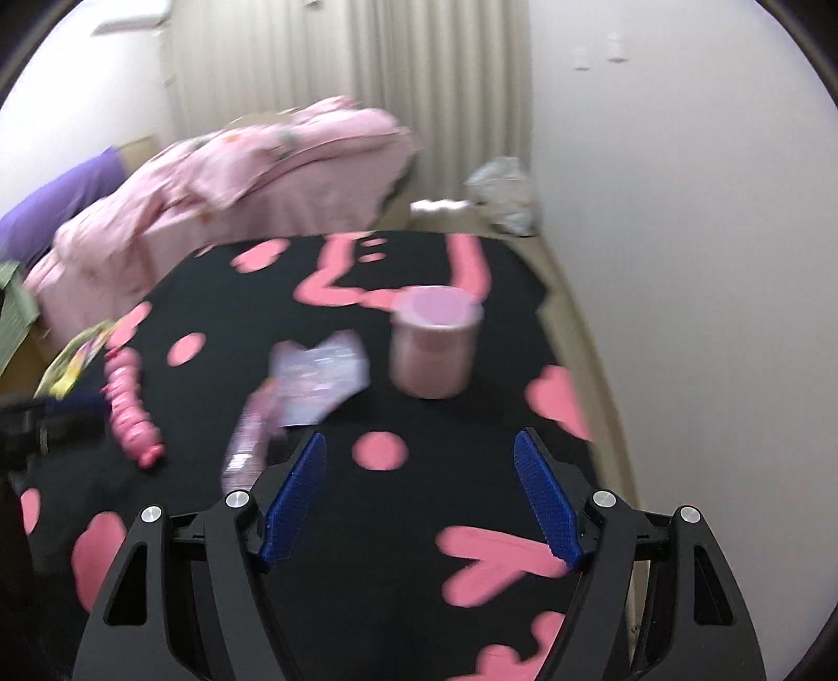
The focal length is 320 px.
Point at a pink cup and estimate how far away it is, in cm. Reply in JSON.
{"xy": [435, 343], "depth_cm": 20.1}
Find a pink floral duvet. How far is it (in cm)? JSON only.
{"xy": [252, 173], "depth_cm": 41.3}
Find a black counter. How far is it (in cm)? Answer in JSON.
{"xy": [419, 603], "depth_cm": 13.0}
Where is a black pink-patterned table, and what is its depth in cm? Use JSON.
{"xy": [419, 472], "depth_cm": 19.0}
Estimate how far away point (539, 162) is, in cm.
145.4
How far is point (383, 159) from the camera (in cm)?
92.8
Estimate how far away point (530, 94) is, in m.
1.410
